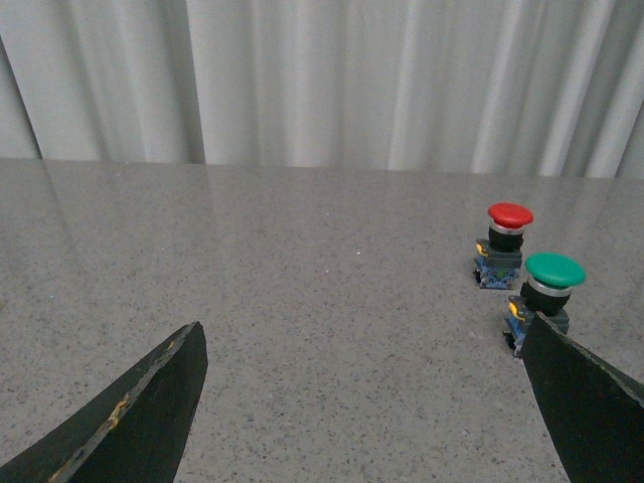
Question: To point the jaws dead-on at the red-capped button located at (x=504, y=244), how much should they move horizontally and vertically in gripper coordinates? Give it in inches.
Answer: Right by 6.2 inches, down by 4.3 inches

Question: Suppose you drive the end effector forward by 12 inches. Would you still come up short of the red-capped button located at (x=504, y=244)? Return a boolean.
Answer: False

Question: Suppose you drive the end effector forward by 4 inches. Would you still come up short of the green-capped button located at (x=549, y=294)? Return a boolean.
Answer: True

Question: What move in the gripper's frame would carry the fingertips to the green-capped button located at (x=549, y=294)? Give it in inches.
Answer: Right by 5.8 inches, down by 3.8 inches, forward by 5.7 inches

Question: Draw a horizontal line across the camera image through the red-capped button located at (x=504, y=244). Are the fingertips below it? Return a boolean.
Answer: True

